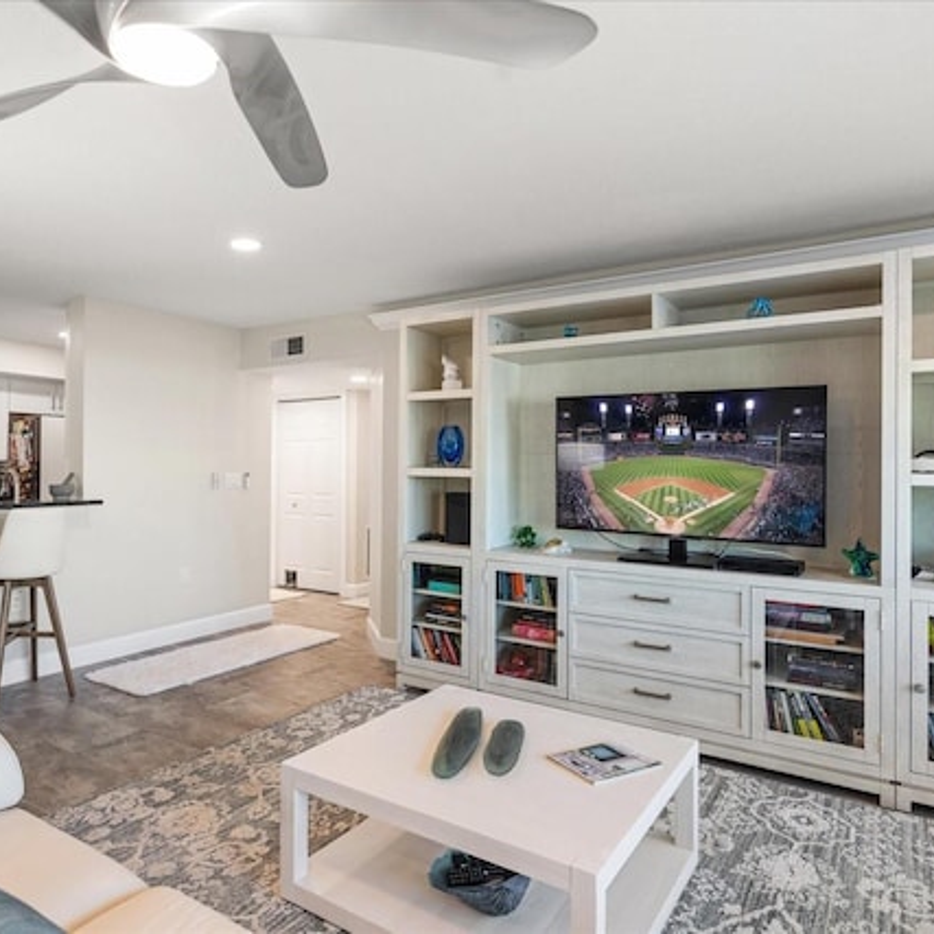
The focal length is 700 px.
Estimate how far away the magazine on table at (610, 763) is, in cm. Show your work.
Edges: (547, 757), (659, 764)
Actual size across the line of sight ≈ 30.8 cm
Size in the image = √((659 − 547)² + (764 − 757)²) = 112 px
Distance from the camera = focal length × actual size / size in the image = 700 × 30.8 / 112 = 192.5 cm
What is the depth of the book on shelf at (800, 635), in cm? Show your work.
Edges: (764, 632), (844, 641)
Actual size across the line of sight ≈ 31.5 cm
Size in the image = √((844 − 764)² + (641 − 632)²) = 81 px
Distance from the camera = focal length × actual size / size in the image = 700 × 31.5 / 81 = 272.2 cm
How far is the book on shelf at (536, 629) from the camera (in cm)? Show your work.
Edges: (511, 627), (556, 633)
Actual size across the line of sight ≈ 22.7 cm
Size in the image = √((556 − 511)² + (633 − 627)²) = 45 px
Distance from the camera = focal length × actual size / size in the image = 700 × 22.7 / 45 = 353.1 cm
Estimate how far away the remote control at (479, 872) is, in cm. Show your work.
Edges: (449, 862), (515, 873)
Actual size across the line of sight ≈ 17.7 cm
Size in the image = √((515 − 449)² + (873 − 862)²) = 67 px
Distance from the camera = focal length × actual size / size in the image = 700 × 17.7 / 67 = 184.9 cm
